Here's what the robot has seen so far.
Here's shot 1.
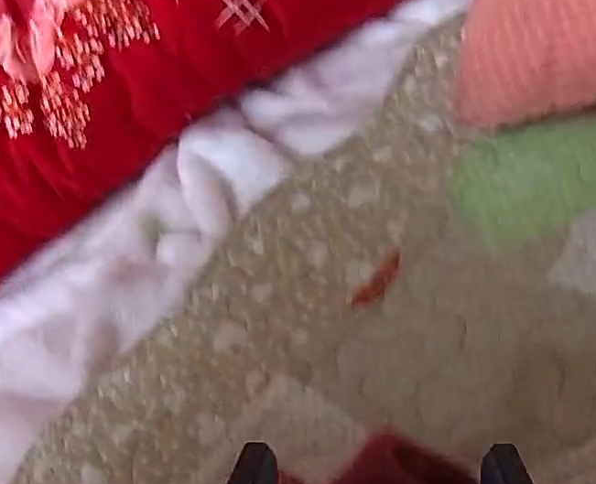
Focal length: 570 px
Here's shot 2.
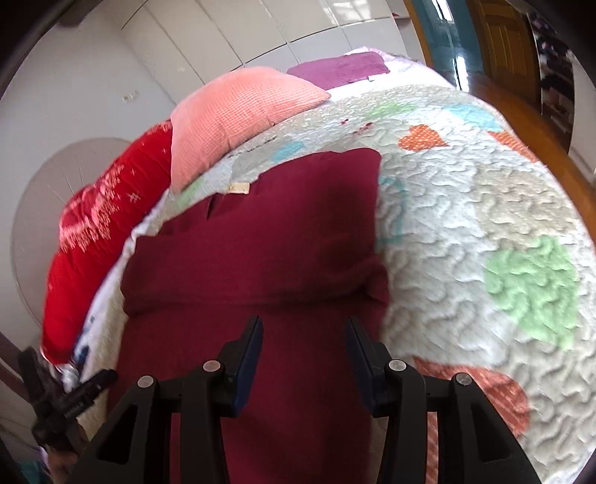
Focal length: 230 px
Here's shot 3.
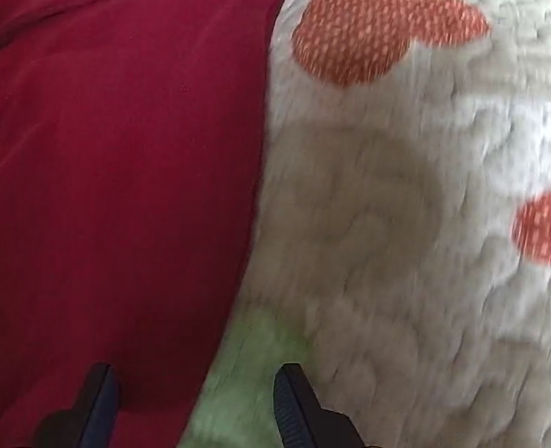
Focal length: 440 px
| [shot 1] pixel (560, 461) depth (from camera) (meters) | 0.16 |
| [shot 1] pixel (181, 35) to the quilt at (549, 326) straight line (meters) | 0.28 |
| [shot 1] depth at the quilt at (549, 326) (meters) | 0.20 |
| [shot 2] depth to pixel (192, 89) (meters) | 1.56 |
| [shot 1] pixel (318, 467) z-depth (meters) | 0.20 |
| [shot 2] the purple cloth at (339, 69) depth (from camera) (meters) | 0.50 |
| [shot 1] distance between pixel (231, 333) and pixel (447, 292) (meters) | 0.10 |
